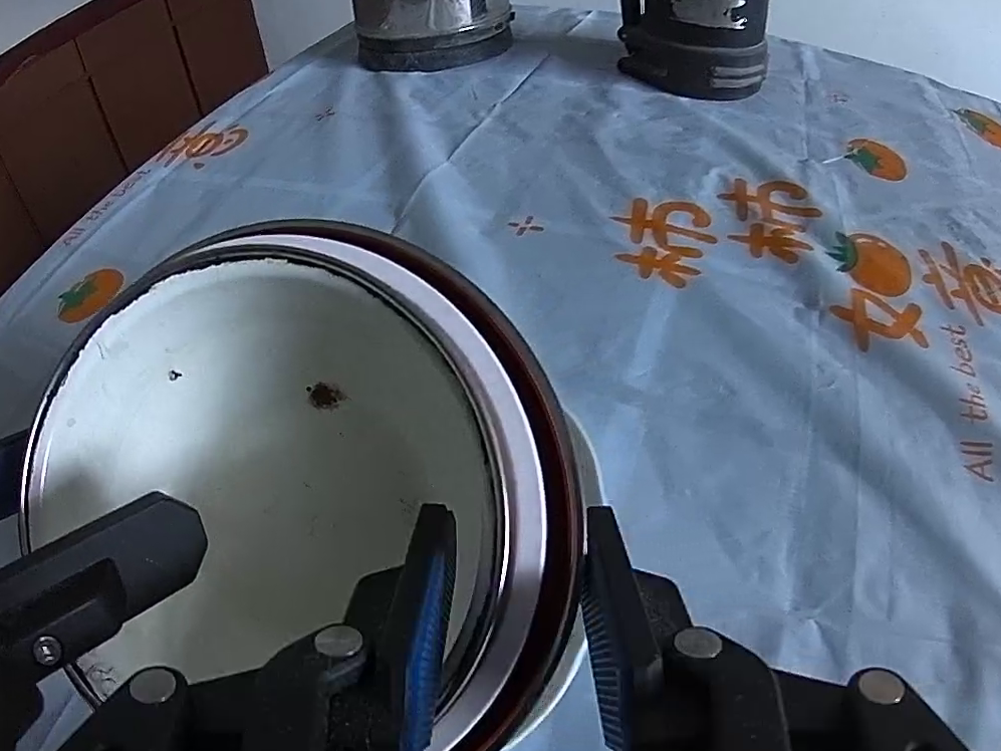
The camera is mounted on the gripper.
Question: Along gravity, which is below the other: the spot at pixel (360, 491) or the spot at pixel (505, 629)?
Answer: The spot at pixel (360, 491) is lower.

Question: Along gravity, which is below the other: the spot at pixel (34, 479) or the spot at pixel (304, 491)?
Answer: The spot at pixel (304, 491) is lower.

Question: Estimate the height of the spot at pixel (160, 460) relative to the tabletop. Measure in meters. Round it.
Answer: It's 0.10 m up.

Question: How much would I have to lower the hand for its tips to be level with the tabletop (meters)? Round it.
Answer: The drop is 0.09 m.

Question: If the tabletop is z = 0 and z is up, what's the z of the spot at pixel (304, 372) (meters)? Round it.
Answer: Its height is 0.11 m.

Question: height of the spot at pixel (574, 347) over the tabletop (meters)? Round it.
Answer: It's 0.00 m up.

